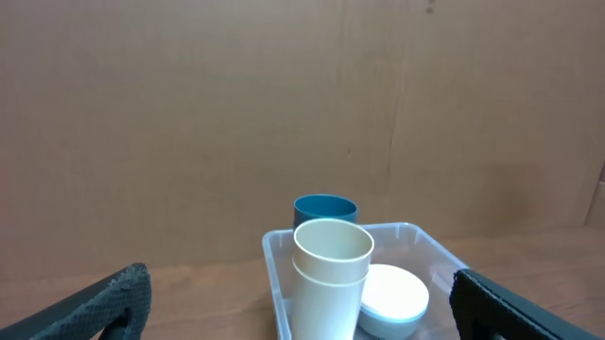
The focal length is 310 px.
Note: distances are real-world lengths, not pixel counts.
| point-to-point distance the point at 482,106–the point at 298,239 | 0.587 meters |
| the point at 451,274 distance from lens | 0.453 meters |
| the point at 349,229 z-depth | 0.381 meters |
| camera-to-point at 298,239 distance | 0.359 meters |
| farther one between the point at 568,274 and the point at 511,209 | The point at 511,209 |
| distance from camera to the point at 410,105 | 0.660 meters |
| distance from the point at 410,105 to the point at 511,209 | 0.438 meters |
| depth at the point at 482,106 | 0.701 meters |
